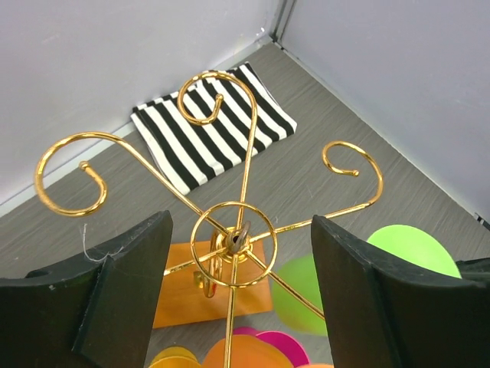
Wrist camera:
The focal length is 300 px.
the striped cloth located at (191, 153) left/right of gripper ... left
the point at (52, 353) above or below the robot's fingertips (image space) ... below
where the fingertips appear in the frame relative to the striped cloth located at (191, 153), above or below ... below
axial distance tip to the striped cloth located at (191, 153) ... 31.9 centimeters
